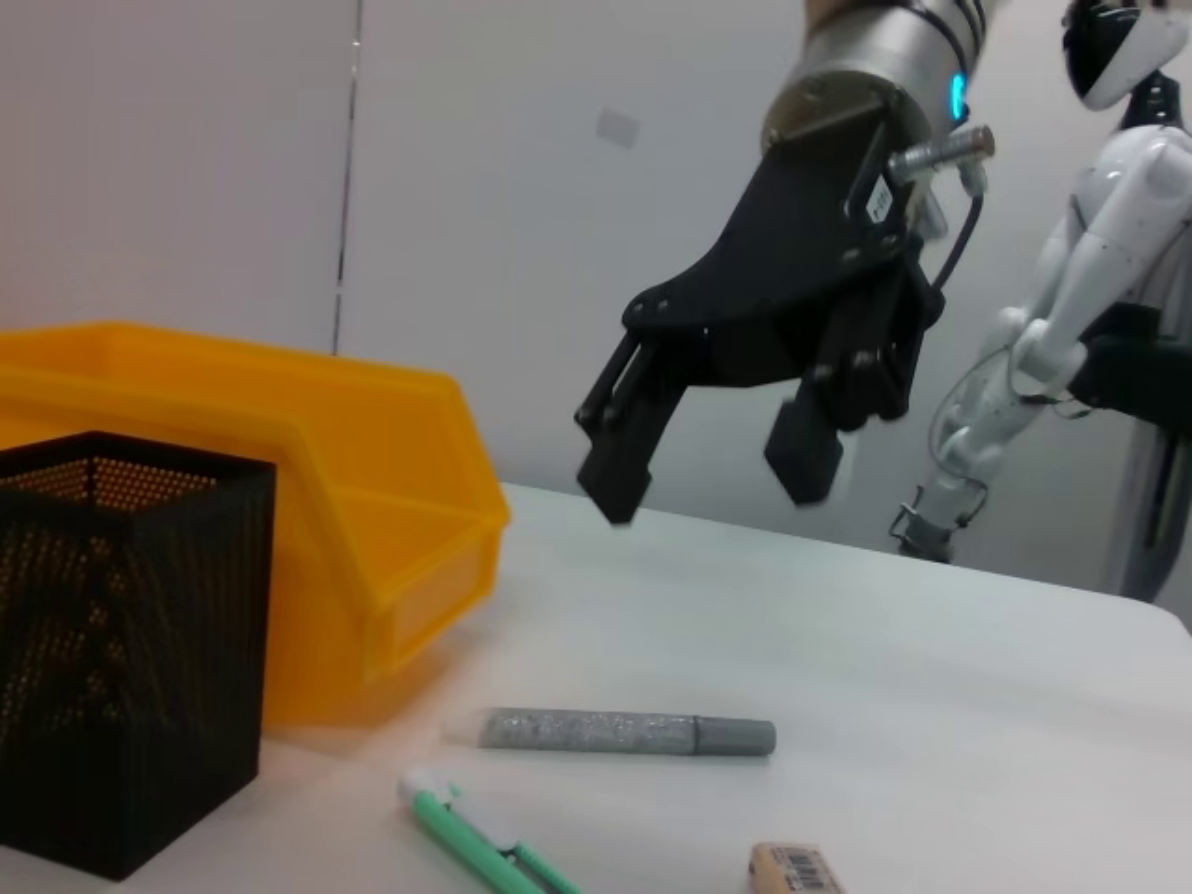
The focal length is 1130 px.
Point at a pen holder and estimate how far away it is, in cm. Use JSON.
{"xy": [121, 652], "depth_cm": 31.3}
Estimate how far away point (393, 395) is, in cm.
52.0
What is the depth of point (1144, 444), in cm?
193.2
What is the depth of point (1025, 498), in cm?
248.2
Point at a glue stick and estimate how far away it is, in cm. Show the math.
Location: (624, 732)
Edges: (447, 725), (775, 740)
Size in pixels = √((775 - 447)² + (740 - 725)²) = 328 px
Physical size ≈ 12.8 cm
Depth = focal length · physical size / size in pixels = 1130 · 12.8 / 328 = 44.1 cm
